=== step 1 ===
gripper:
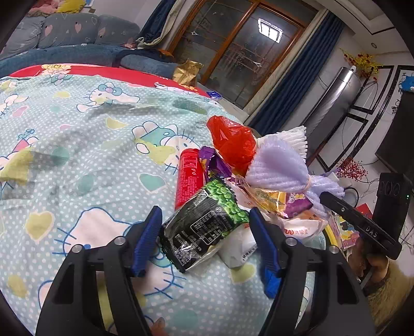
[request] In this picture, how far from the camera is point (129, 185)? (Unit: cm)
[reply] 14.0
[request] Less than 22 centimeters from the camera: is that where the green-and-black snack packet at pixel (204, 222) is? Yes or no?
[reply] Yes
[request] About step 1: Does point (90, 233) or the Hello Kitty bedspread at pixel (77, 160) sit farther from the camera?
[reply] Hello Kitty bedspread at pixel (77, 160)
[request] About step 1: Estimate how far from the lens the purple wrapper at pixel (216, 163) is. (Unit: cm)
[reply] 16.8
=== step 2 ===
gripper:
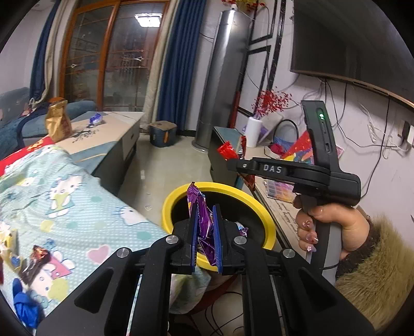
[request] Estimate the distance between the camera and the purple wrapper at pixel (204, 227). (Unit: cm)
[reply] 10.8
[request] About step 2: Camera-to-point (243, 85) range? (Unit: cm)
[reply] 166.0
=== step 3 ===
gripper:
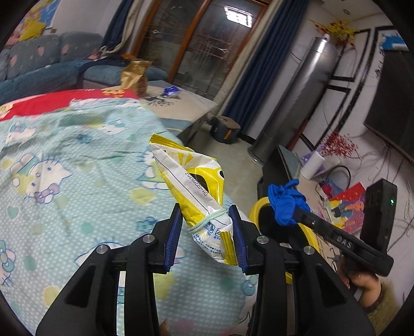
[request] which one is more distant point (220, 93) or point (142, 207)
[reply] point (220, 93)
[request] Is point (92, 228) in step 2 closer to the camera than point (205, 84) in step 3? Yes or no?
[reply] Yes
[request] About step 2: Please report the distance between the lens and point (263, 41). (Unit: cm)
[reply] 114.7
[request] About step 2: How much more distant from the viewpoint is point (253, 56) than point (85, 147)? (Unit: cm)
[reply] 71.6
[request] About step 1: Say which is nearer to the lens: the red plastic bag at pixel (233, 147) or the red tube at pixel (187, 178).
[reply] red tube
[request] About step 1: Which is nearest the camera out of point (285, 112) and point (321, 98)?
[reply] point (321, 98)
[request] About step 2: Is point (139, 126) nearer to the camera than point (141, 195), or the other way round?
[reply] point (141, 195)
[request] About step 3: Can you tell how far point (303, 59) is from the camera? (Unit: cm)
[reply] 118.2
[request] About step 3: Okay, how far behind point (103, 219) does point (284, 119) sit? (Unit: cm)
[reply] 136.9
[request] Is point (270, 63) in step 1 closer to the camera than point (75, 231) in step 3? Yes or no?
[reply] No
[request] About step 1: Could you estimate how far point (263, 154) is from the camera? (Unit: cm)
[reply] 17.0
